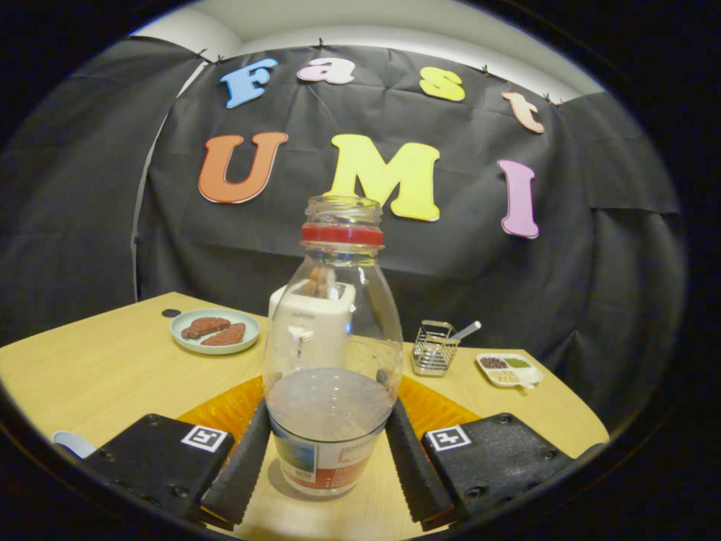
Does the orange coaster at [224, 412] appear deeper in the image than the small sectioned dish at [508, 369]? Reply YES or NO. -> NO
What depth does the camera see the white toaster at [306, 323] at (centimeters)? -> 8.5
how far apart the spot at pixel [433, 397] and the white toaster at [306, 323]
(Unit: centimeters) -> 8.1
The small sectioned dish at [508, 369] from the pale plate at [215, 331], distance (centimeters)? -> 66.4
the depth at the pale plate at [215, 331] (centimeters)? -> 46.2
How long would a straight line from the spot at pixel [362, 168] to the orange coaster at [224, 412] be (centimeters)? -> 72.4
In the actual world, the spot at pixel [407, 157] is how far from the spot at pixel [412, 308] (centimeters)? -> 50.9
